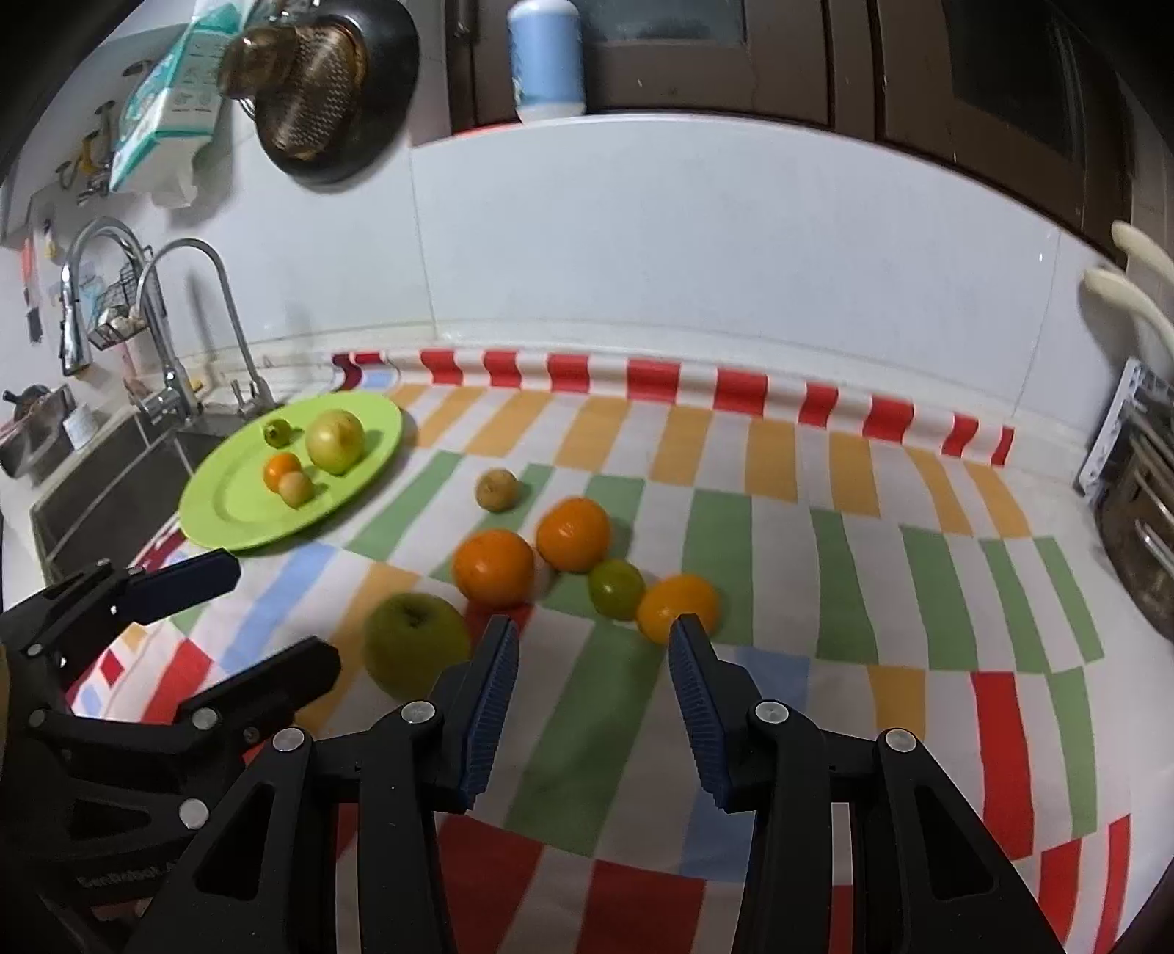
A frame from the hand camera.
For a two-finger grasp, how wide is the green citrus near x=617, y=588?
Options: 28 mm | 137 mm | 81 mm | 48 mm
28 mm
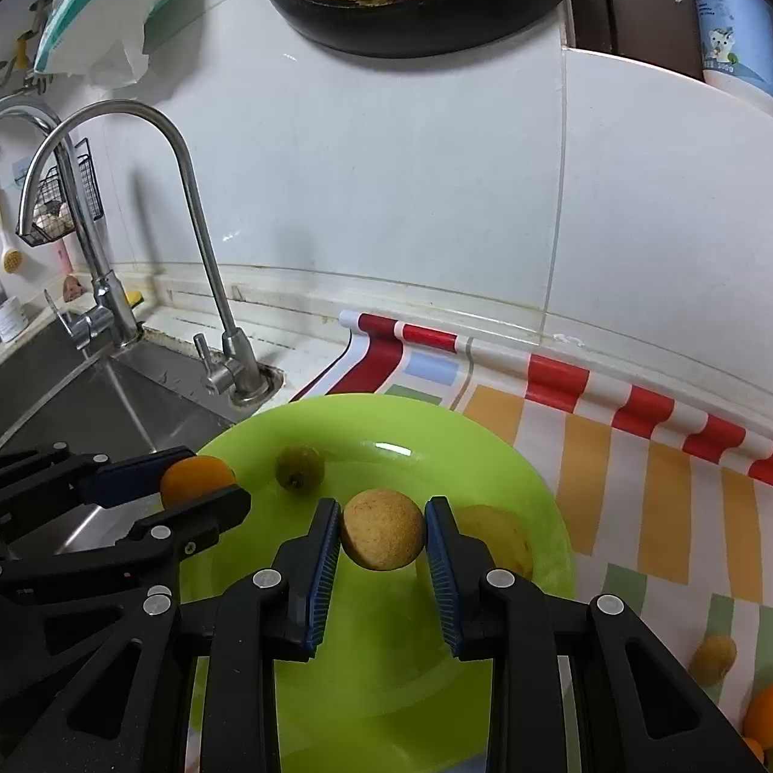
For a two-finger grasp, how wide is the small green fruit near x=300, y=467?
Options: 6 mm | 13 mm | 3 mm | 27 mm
27 mm
